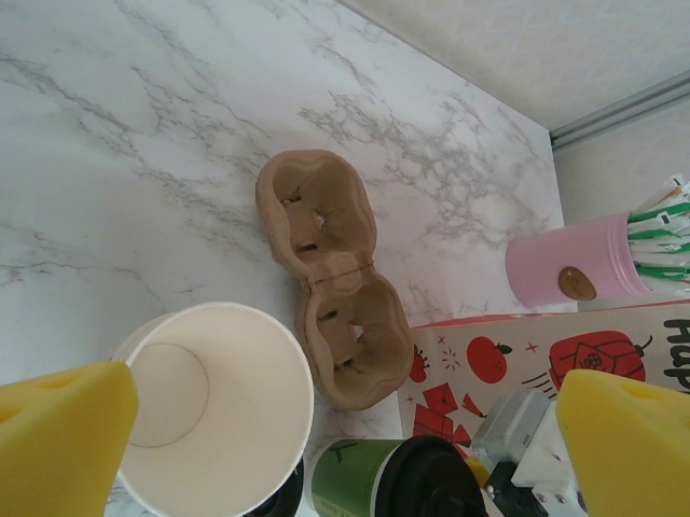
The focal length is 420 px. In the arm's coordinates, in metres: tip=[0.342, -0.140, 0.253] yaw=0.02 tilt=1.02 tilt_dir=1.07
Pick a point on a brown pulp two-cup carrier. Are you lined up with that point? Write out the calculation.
Brown pulp two-cup carrier: at (325, 270)
Spot straight below the gripper: (117, 386)
Gap right in the picture ≈ 0.127 m
Gap up in the picture ≈ 0.091 m
Picture right, in the arm's axes = (cos(yaw), sin(yaw)) = (cos(0.02), sin(0.02)) = (1.000, 0.020)
Picture up, in the arm's axes = (-sin(yaw), cos(yaw)) = (-0.020, 1.000)
Move = gap right * picture right + gap up * picture up = 0.127 * (1.000, 0.020) + 0.091 * (-0.020, 1.000) = (0.125, 0.094) m
Target = tip + move = (0.342, -0.140) + (0.125, 0.094) = (0.467, -0.046) m
Length of the move = sqrt(0.125^2 + 0.094^2) = 0.156 m
Lined up (within 0.02 m)? 0.156 >= 0.02, so no
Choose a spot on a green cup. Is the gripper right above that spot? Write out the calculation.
Green cup: at (356, 478)
Spot straight below the gripper: (117, 386)
Gap right in the picture ≈ 0.145 m
Gap up in the picture ≈ -0.058 m
Picture right, in the arm's axes = (cos(yaw), sin(yaw)) = (cos(0.02), sin(0.02)) = (1.000, 0.020)
Picture up, in the arm's axes = (-sin(yaw), cos(yaw)) = (-0.020, 1.000)
Move = gap right * picture right + gap up * picture up = 0.145 * (1.000, 0.020) + (-0.058) * (-0.020, 1.000) = (0.146, -0.055) m
Target = tip + move = (0.342, -0.140) + (0.146, -0.055) = (0.488, -0.195) m
Length of the move = sqrt(0.146^2 + (-0.055)^2) = 0.156 m
Lined up (within 0.02 m)? 0.156 >= 0.02, so no
